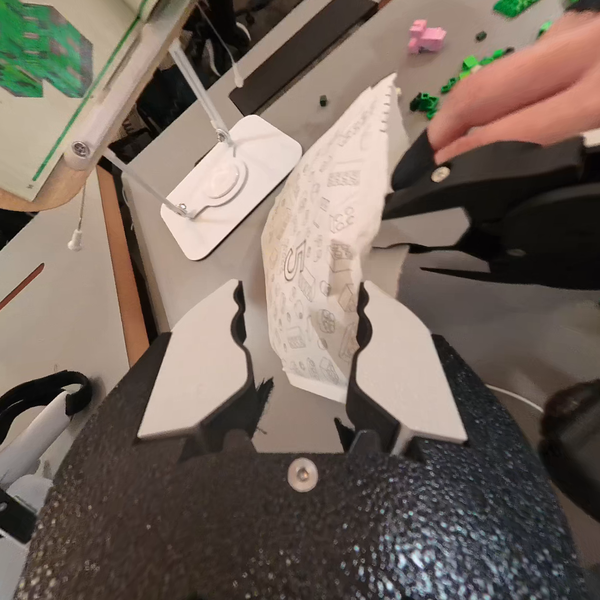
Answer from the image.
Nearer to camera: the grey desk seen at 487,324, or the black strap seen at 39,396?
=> The grey desk is closer to the camera.
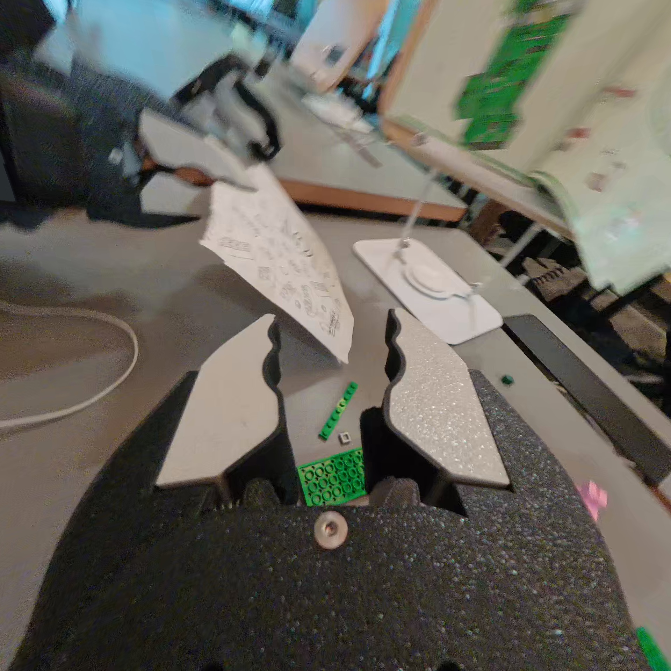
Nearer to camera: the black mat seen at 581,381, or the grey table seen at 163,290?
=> The grey table is closer to the camera.
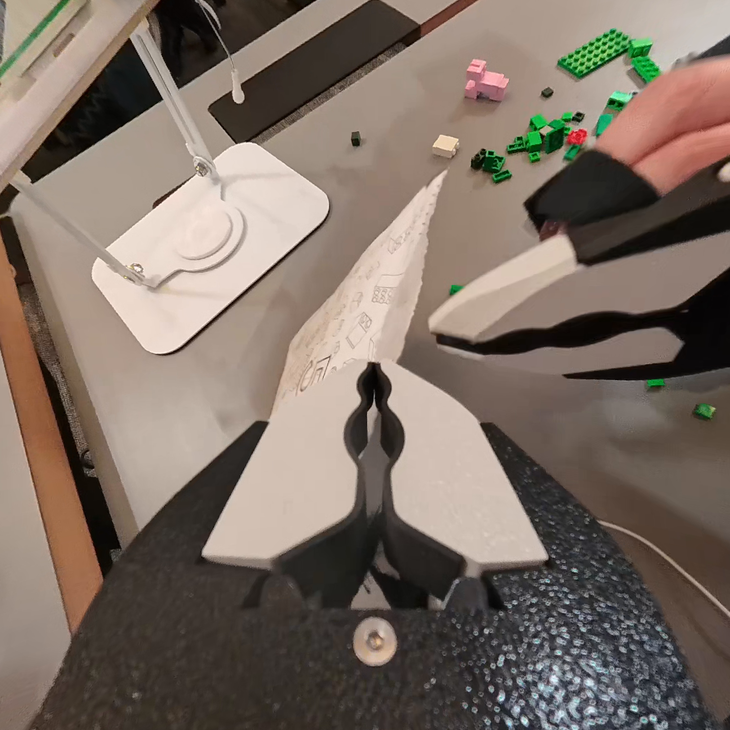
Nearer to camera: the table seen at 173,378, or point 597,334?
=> Point 597,334 is closer to the camera.
